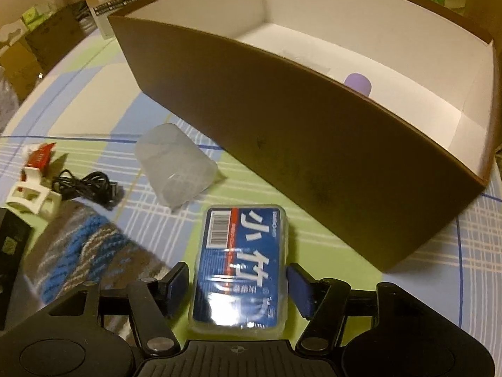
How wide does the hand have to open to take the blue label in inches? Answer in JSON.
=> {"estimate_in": 1.6}
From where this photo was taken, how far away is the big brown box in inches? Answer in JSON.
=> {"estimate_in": 5.6}
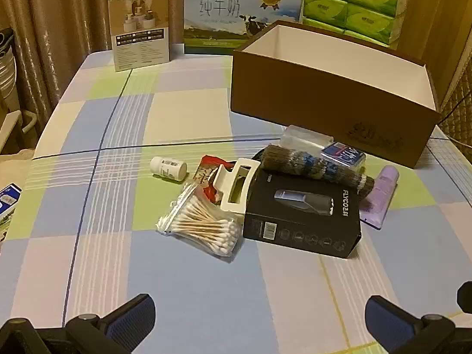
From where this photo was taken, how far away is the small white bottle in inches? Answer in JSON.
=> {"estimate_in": 16.4}
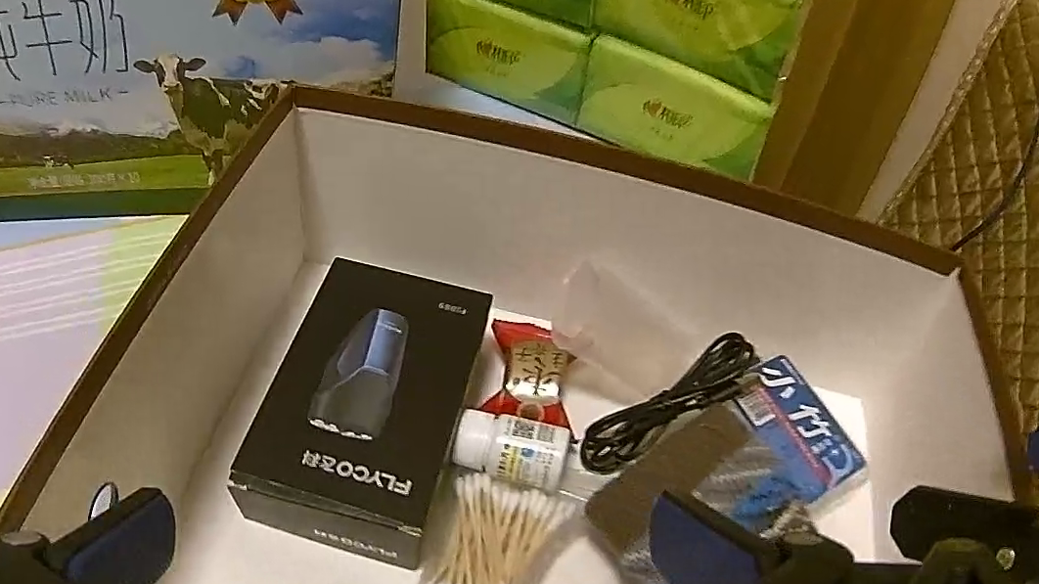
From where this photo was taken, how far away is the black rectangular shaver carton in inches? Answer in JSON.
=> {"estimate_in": 11.7}
